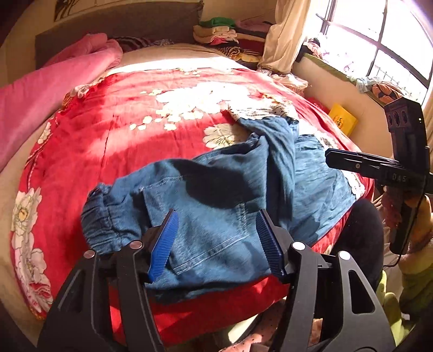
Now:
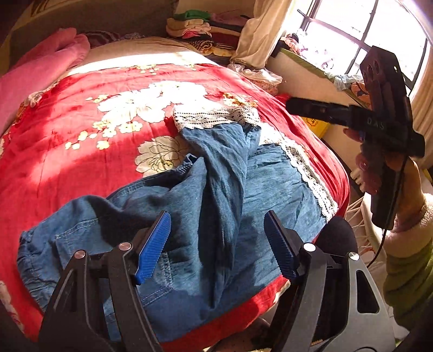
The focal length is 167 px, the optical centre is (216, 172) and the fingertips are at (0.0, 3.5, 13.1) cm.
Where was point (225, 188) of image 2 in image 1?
[283, 158]
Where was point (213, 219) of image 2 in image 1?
[276, 180]
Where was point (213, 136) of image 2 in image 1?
[265, 124]
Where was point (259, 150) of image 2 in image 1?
[300, 139]
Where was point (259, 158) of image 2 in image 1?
[301, 144]
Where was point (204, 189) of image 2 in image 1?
[268, 158]
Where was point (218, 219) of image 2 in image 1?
[280, 180]
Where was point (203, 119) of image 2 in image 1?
[253, 113]
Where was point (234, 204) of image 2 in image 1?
[290, 171]
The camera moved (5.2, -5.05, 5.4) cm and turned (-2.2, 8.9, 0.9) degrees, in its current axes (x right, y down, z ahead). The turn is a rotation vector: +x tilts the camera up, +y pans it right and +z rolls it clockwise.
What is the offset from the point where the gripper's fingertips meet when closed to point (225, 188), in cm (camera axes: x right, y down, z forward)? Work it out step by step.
In image 1: (283, 158)
Lens distortion: small
With the camera's turn undone = (283, 158) rotated by (2.2, -8.9, -0.9) degrees = (254, 152)
Parallax in y = 152 - 188 = -36 px
Pixels from centre = 152 - 172 = -20 px
Depth = (focal length × move down - pixels from centre × move ahead) / parallax = (167 × (-5.05) - (-20) × 5.4) / (-36) = (-843.35 - (-108)) / (-36) = -735.35 / (-36) = 20.4 cm
Right of the camera = (x - centre x) × depth / focal length = (225 - 216) × 20.4 / 167 = 1.1 cm
Down from the camera = (y - centre y) × depth / focal length = (188 - 172) × 20.4 / 167 = 2.0 cm
From the fingertips = (right, down, depth) - fingertips = (1.1, 2.0, 20.4) - (0.0, 3.5, 13.1) = (1.1, -1.5, 7.3) cm
Between the fingers? no
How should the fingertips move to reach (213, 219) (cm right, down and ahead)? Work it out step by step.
In image 1: (276, 180)
Lens distortion: small
With the camera's turn undone = (276, 180) rotated by (2.2, -8.9, -0.9) degrees = (248, 173)
Parallax in y = 173 - 219 = -46 px
Pixels from centre = 173 - 172 = 1 px
Depth = (focal length × move down - pixels from centre × move ahead) / parallax = (167 × (-5.05) - 1 × 5.4) / (-46) = (-843.35 - 5.4) / (-46) = -848.75 / (-46) = 18.5 cm
Right of the camera = (x - centre x) × depth / focal length = (213 - 216) × 18.5 / 167 = -0.3 cm
Down from the camera = (y - centre y) × depth / focal length = (219 - 172) × 18.5 / 167 = 5.2 cm
From the fingertips = (right, down, depth) - fingertips = (-0.3, 5.2, 18.5) - (0.0, 3.5, 13.1) = (-0.3, 1.7, 5.4) cm
Between the fingers? no
